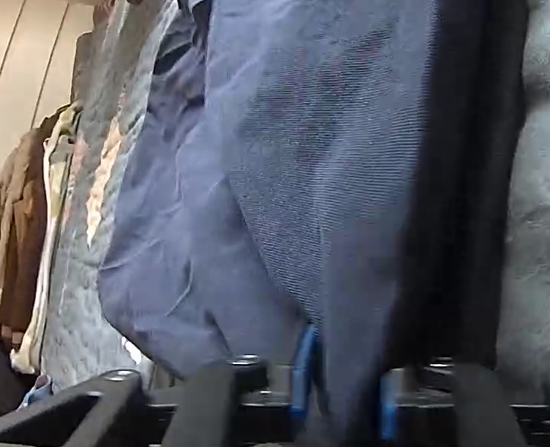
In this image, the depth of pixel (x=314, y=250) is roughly 0.138 m.
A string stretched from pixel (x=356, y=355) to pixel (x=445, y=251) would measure 0.031 m.
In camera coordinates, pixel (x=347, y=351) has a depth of 0.123 m.
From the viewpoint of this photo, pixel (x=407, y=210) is 0.119 m away.
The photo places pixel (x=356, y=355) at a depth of 0.121 m.
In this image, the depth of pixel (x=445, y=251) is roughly 0.126 m.
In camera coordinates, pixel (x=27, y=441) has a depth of 0.084 m.
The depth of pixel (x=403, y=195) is 0.120 m.
